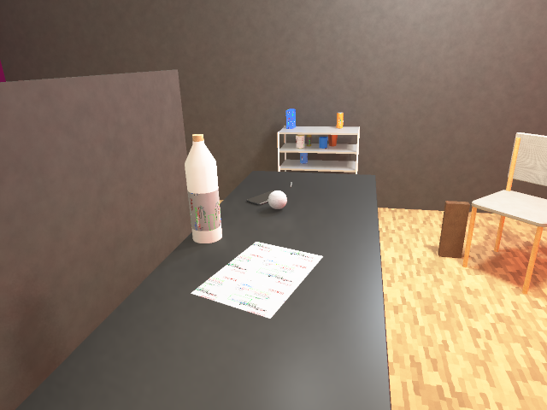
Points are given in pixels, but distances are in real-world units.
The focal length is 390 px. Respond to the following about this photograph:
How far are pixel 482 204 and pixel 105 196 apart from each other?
2.146 metres

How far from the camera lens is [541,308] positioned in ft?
7.028

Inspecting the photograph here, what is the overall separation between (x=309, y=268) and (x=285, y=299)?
0.481 feet

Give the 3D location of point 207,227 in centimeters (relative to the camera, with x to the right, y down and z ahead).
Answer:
(-19.1, 6.5, 111.5)

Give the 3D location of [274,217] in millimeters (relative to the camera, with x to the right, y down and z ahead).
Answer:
(4, 42, 1305)

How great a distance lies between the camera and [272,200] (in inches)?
52.72

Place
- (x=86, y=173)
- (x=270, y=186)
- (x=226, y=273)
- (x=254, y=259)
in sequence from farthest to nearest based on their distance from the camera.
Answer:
(x=270, y=186), (x=86, y=173), (x=254, y=259), (x=226, y=273)

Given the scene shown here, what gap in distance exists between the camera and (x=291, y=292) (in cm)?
88.4

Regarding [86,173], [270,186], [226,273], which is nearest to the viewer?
[226,273]

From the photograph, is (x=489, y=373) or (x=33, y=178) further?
(x=489, y=373)

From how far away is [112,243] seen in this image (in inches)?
54.04

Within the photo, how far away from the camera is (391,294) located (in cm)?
231.1

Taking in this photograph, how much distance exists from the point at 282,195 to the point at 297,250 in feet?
1.033

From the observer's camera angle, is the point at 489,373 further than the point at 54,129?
Yes

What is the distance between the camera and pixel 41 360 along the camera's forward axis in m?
1.086

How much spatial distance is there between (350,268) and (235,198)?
0.646 m

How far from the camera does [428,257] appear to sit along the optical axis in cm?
271.5

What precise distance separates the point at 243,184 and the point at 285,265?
724 millimetres

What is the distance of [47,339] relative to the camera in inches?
43.44

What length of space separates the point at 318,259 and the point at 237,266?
0.707ft

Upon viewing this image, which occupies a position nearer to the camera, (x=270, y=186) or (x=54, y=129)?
(x=54, y=129)

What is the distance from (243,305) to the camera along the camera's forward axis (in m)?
0.843

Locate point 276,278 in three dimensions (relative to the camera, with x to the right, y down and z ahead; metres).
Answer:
(0.007, 0.179, 0.944)
